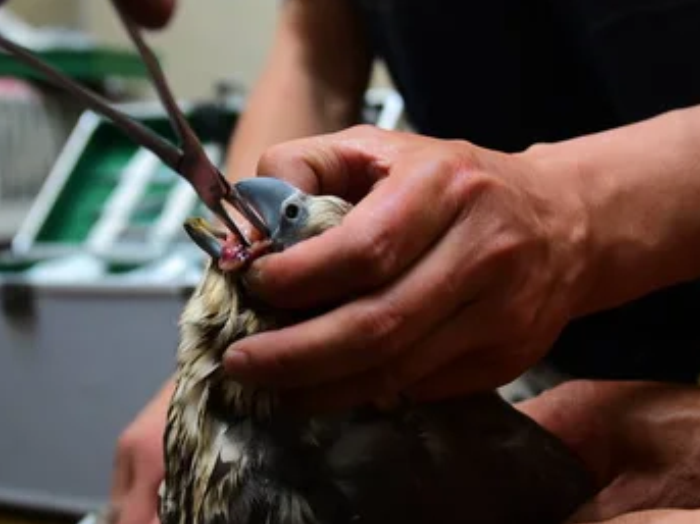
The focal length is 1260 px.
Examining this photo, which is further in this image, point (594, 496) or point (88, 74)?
point (88, 74)

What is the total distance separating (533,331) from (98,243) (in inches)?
38.6

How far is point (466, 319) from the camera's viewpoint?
465mm

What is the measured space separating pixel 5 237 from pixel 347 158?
1.28 meters

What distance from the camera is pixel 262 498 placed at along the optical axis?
0.49 m

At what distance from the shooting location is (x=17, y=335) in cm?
112

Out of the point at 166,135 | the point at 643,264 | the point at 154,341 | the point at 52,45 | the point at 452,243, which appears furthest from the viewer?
the point at 52,45

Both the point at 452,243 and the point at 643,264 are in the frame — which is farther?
the point at 643,264

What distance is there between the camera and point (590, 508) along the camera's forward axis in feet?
1.80

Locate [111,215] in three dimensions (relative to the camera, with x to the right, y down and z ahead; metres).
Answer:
(-0.28, -0.05, 1.44)

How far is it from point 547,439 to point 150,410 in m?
0.31

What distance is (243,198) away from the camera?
0.48m

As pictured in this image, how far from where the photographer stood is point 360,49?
0.95 metres

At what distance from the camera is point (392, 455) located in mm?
499

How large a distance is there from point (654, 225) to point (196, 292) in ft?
0.63

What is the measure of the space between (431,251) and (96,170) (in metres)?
1.11

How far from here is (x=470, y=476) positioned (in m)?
0.51

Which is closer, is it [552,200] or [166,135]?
[552,200]

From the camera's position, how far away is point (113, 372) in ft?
3.52

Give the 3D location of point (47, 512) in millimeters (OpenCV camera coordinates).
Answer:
(-270, 225, 1112)

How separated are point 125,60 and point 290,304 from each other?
0.94 m

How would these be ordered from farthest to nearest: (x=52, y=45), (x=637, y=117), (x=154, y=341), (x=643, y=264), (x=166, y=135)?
(x=52, y=45)
(x=154, y=341)
(x=637, y=117)
(x=166, y=135)
(x=643, y=264)

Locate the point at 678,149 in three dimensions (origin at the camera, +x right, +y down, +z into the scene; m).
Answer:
(0.14, -0.05, 0.54)
